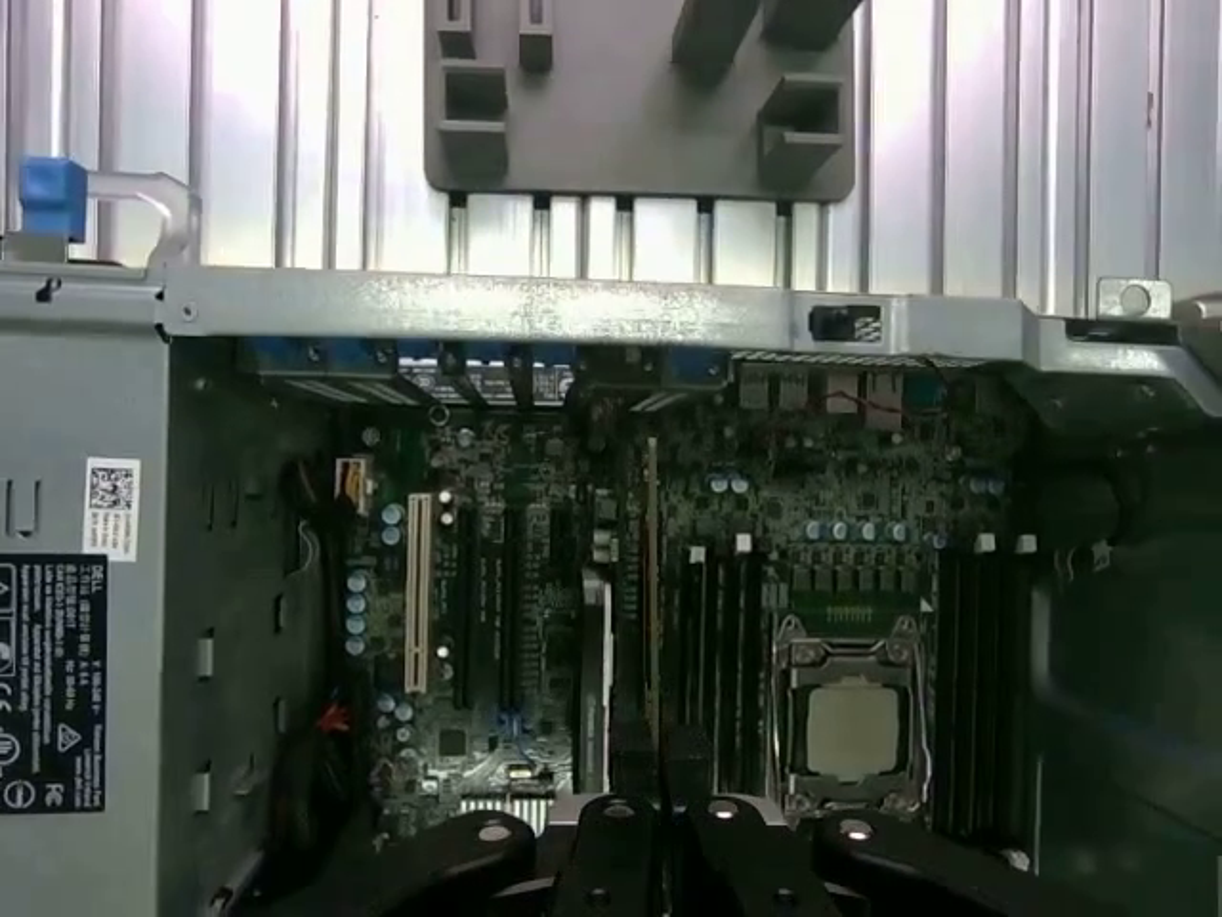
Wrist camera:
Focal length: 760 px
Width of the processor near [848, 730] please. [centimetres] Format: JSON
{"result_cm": 4.5}
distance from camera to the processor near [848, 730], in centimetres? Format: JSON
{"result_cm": 34.5}
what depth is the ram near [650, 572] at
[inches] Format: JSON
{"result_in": 13.5}
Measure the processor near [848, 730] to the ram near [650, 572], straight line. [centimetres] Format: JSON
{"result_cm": 11.7}
